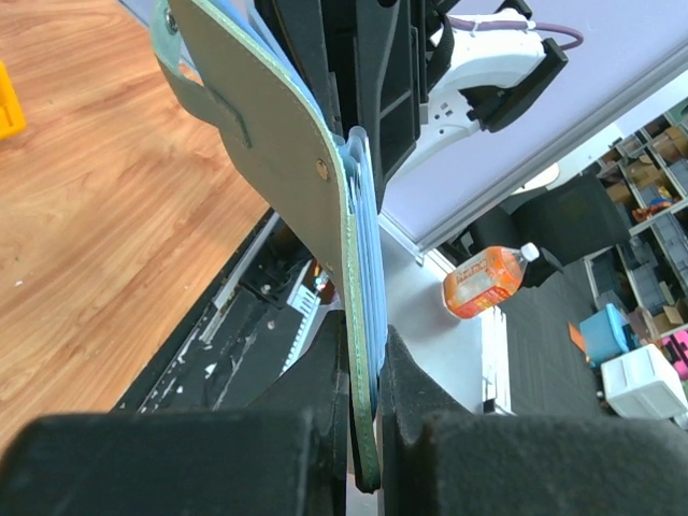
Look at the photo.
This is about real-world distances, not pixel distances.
Find the distance between point (557, 352) and point (556, 320).
395mm
how far between point (642, 380) and point (180, 335)
3542mm
Report the point-to-point distance between point (69, 221) and point (178, 167).
184mm
Report the depth value at point (557, 352).
3334mm
Which would the camera see as farther away: point (69, 221) or point (556, 320)?
point (556, 320)
I need to know: is point (435, 260) nearer the camera than point (642, 380) is?
yes
